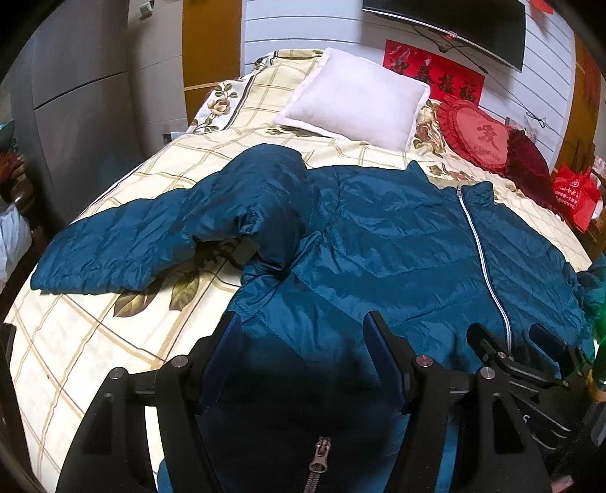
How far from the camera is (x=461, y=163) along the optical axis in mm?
689

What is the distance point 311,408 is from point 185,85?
1.364 meters

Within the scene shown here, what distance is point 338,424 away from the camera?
0.396 feet

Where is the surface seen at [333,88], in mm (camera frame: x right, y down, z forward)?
(88, -481, 546)

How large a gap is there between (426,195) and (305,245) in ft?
0.743

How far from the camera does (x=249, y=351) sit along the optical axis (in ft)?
0.474

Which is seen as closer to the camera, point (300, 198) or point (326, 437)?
point (326, 437)

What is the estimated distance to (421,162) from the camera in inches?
19.48

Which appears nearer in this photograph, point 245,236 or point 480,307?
point 245,236

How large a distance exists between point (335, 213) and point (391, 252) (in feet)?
0.263

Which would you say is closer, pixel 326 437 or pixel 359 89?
pixel 326 437

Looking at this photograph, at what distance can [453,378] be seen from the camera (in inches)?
2.61

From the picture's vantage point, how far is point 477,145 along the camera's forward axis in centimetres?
69.5

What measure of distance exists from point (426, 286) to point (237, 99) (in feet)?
2.610

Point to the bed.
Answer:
(95, 341)

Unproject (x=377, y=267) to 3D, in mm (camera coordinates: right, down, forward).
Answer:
(73, 13, 223)

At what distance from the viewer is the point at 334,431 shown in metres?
0.117

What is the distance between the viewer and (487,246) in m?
0.259
